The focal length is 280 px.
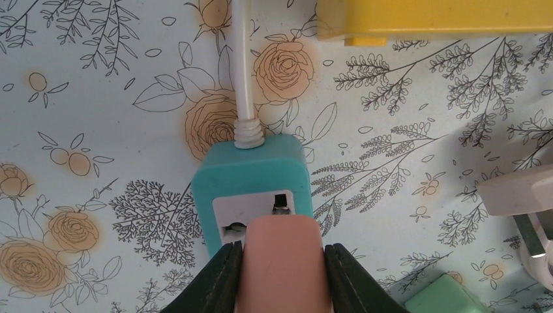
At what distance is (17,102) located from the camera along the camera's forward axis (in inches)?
5.23

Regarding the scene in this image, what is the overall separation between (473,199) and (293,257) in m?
0.123

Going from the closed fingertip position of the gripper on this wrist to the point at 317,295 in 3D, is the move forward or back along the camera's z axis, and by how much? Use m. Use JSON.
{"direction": "back", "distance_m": 0.017}

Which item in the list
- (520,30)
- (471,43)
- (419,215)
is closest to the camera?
(520,30)

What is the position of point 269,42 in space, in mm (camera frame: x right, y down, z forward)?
(-4, -50, 124)

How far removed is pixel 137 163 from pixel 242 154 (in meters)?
0.062

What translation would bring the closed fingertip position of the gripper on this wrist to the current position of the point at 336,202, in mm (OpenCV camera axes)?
(30, -9, 57)

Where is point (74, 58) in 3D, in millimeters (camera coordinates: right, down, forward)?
(-92, -44, 126)

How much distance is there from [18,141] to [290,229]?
0.146 metres

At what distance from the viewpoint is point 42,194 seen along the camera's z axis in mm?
150

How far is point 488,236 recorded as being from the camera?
16.0 cm

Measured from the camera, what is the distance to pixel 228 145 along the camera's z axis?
13.3 centimetres

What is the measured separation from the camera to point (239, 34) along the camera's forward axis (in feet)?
0.390

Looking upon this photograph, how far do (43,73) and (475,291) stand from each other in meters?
0.266

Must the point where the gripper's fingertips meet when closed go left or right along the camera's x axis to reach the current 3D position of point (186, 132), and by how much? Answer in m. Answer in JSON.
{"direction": "left", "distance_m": 0.046}

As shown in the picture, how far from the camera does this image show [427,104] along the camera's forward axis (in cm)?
13.4

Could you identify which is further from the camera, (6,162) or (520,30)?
(6,162)

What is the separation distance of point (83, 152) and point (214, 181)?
7.9 cm

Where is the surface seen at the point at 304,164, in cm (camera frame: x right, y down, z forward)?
(1.1, 0.4, 11.5)

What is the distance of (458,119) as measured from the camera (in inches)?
5.39

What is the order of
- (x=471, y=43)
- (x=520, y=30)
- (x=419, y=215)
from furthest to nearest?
1. (x=419, y=215)
2. (x=471, y=43)
3. (x=520, y=30)

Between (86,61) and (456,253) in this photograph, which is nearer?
(86,61)

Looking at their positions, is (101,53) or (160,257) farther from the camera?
(160,257)

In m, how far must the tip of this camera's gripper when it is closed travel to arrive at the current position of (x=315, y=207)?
0.061

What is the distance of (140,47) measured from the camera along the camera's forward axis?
12.5cm

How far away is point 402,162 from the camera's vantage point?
0.474ft

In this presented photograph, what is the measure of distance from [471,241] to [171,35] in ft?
0.633
